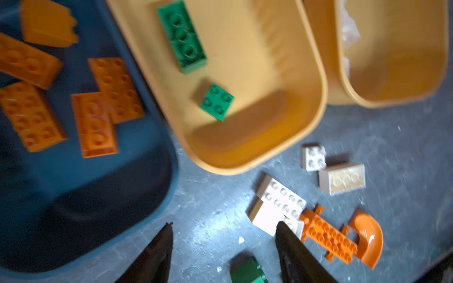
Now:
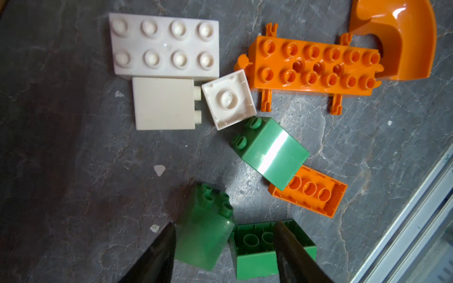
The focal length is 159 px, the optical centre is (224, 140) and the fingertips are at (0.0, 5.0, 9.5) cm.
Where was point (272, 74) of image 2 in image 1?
[315, 233]
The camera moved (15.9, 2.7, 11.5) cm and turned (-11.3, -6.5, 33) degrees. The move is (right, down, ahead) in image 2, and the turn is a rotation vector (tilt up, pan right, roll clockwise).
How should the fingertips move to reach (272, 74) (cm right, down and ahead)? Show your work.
In image 1: (315, 233)
Lens distortion: small
Without the rotation = (315, 233) rotated by (11.3, 6.5, -33) degrees = (363, 134)
Shift in x = 363 - 272 = 91 px
Pixels from centre = 363 - 224 = 139 px
Depth = (focal length * move right - pixels from centre * move ahead) / shift = (159 * 15.9 - 139 * 11.5) / 91 = (2528.1 - 1598.5) / 91 = 929.6 / 91 = 10.2 cm
Right of the camera ≈ 3.1 cm
Down from the camera ≈ -4.0 cm
Offset = (right, down, depth) - fingertips = (3.1, -4.0, 10.2) - (0.0, 5.0, 9.5) = (3.1, -9.0, 0.7) cm
Would closing now pinch that exact spot? no
